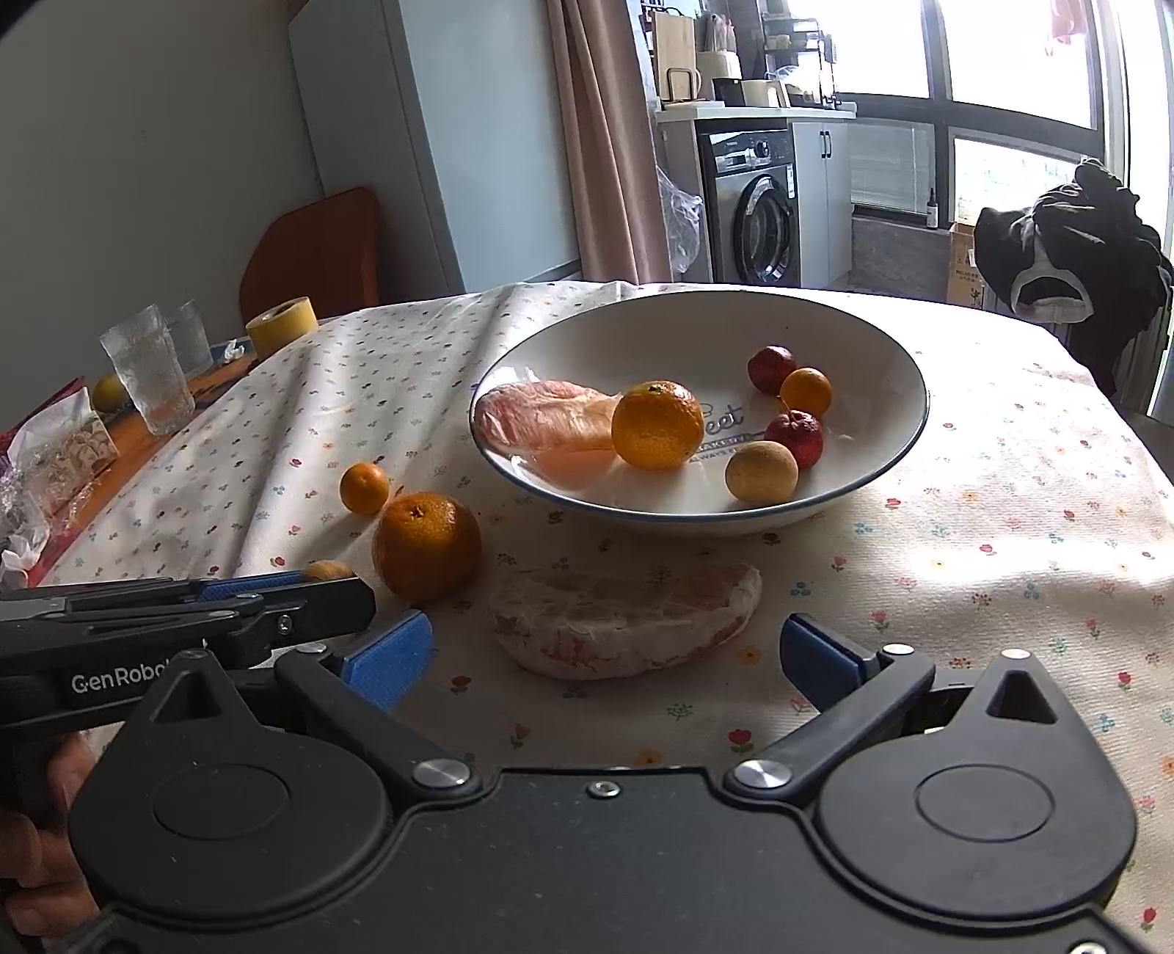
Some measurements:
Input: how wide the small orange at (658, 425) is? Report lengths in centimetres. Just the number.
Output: 3.8
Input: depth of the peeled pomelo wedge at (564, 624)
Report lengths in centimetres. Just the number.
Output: 15.6
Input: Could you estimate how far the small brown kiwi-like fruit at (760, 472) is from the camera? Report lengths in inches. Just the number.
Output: 7.7
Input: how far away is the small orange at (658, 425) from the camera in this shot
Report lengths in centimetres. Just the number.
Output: 21.9
